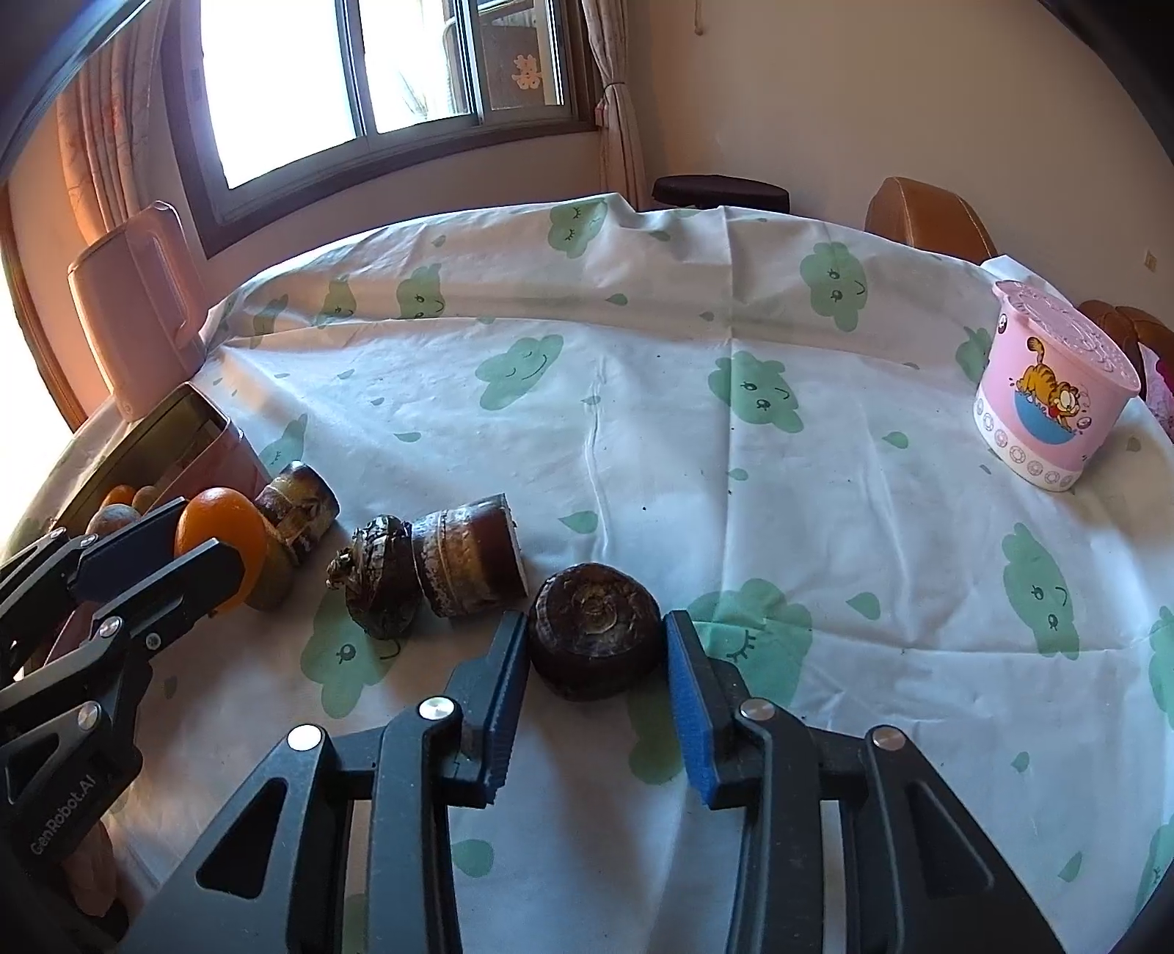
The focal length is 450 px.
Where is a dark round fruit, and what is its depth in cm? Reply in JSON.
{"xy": [596, 637], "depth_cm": 10.8}
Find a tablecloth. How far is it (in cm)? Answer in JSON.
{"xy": [661, 382], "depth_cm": 21.0}
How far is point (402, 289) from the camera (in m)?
0.292
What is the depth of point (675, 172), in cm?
184.2
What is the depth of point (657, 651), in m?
0.111
